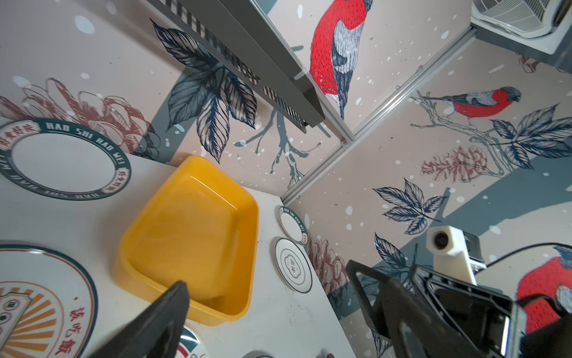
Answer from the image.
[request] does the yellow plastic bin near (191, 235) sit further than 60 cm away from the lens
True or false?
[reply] False.
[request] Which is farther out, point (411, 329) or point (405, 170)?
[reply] Point (405, 170).
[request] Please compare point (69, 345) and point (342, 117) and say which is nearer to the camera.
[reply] Point (69, 345).
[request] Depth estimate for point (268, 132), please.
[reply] 67.6 cm from the camera.
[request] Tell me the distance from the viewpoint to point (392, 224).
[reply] I'd estimate 71.5 cm.
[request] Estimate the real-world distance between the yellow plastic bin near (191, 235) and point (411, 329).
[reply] 47.2 cm
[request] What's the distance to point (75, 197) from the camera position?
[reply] Roughly 34.4 cm.
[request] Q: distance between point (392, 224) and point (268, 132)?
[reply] 53.3 cm or so.
